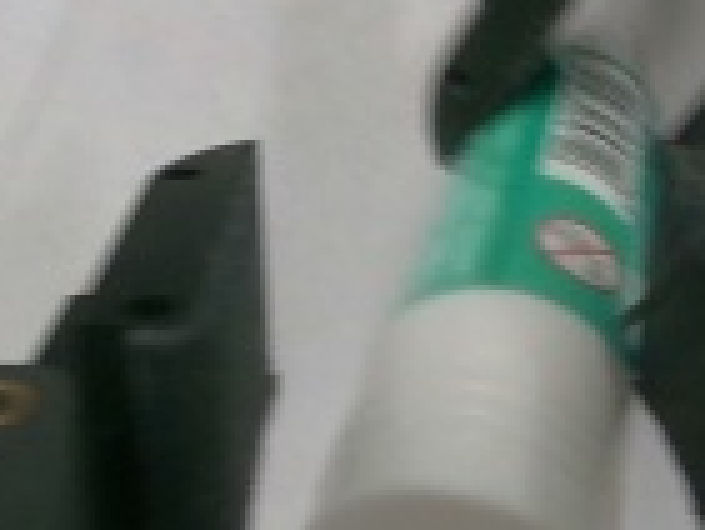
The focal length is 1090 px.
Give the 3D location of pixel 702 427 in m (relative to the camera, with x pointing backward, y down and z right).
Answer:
(-0.095, 0.014, 0.031)

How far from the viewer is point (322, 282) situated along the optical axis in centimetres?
16.9

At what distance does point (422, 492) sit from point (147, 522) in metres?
0.023

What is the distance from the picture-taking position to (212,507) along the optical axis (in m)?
0.084

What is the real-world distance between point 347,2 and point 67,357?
0.396ft

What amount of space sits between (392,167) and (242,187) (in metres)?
0.078

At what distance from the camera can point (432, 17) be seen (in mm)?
189

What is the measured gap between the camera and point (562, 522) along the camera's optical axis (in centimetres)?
9.1

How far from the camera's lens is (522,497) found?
0.091 m

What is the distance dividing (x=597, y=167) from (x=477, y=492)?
0.051 meters

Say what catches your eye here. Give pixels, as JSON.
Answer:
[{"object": "glue stick", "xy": [502, 392]}]

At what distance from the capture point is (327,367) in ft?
0.539

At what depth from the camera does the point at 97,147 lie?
0.177 m

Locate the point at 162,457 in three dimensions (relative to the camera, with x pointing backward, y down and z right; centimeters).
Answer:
(-8.1, 1.4, -1.4)

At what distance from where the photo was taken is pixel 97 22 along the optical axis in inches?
7.30
